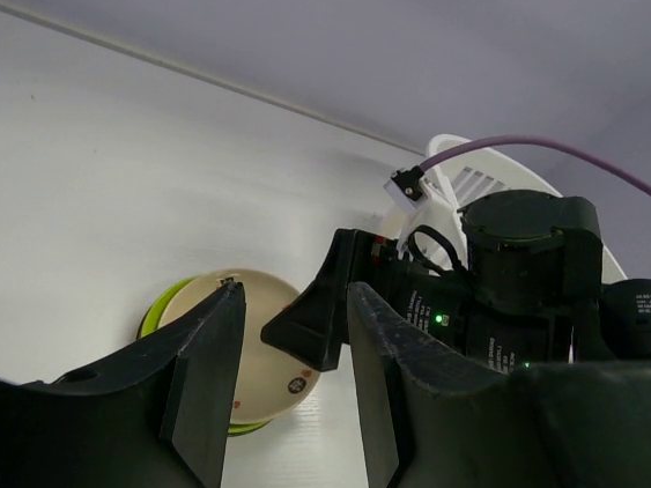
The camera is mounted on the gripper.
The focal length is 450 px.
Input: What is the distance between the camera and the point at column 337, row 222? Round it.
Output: ~25 inches.
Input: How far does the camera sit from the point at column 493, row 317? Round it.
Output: ~11 inches.
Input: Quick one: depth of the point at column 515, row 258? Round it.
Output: ~10 inches.
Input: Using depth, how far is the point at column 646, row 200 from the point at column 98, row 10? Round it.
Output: ~38 inches.
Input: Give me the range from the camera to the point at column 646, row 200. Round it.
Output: ~33 inches.
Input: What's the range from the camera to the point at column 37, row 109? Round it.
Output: ~19 inches.
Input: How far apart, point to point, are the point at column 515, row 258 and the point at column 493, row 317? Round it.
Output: ~2 inches.
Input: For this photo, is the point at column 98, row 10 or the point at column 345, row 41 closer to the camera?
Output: The point at column 98, row 10.
